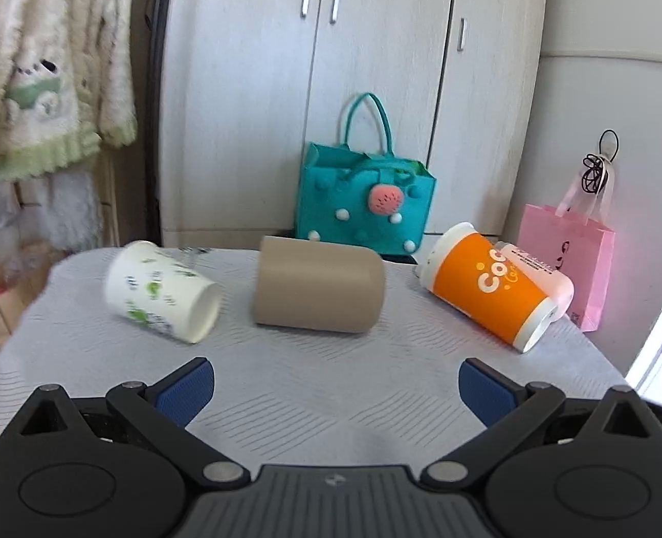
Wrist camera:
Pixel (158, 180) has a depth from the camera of 855 millimetres.
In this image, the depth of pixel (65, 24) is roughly 411 millimetres.
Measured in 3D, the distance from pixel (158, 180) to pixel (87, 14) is 455 millimetres.
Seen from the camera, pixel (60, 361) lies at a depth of 234 millimetres.
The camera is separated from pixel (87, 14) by 489 millimetres.
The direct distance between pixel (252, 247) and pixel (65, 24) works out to 704 millimetres.
